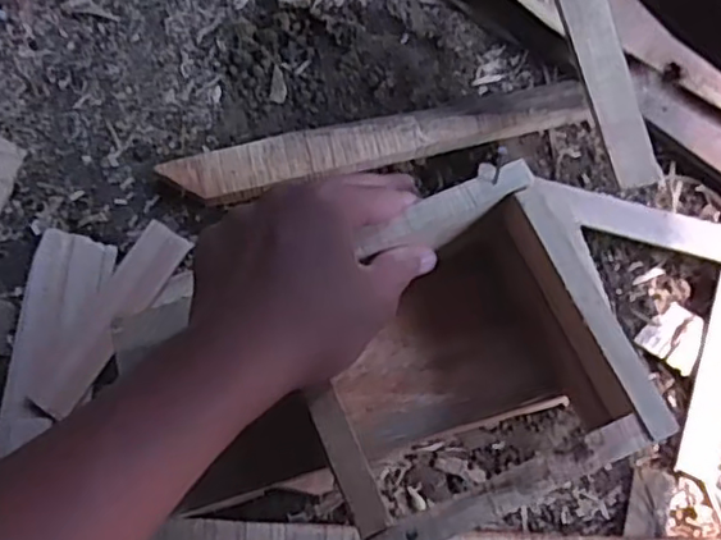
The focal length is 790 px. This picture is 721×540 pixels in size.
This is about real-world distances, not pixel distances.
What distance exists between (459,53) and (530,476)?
378 mm

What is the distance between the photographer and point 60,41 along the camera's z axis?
2.063 feet

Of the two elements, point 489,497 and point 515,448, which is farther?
point 515,448

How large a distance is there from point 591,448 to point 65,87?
0.479 m

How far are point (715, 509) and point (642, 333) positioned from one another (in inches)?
4.94

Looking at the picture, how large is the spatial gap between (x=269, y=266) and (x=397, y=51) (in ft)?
1.093

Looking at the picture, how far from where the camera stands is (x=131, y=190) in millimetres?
579

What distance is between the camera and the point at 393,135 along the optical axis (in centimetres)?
57.4

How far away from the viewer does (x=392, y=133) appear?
57.5 cm

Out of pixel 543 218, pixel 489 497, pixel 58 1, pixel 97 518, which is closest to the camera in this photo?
pixel 97 518

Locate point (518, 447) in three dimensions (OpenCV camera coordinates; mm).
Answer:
(106, 120, 533)

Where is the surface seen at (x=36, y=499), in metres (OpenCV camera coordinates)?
(-0.108, 0.077, 0.264)

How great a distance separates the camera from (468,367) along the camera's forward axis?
1.433 ft

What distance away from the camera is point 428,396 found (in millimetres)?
429

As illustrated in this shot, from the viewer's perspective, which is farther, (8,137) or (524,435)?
(8,137)

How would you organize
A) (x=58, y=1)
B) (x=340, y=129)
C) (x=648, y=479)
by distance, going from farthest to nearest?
1. (x=58, y=1)
2. (x=340, y=129)
3. (x=648, y=479)

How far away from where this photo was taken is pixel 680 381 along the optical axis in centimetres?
54.6

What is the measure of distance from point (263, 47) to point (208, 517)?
0.353m

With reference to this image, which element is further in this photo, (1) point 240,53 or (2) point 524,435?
(1) point 240,53

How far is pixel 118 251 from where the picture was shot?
1.846ft

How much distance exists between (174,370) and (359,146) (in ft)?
0.988

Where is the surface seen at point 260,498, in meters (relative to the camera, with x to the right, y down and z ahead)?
(-0.065, 0.148, 0.512)

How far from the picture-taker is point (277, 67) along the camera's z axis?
0.618 metres
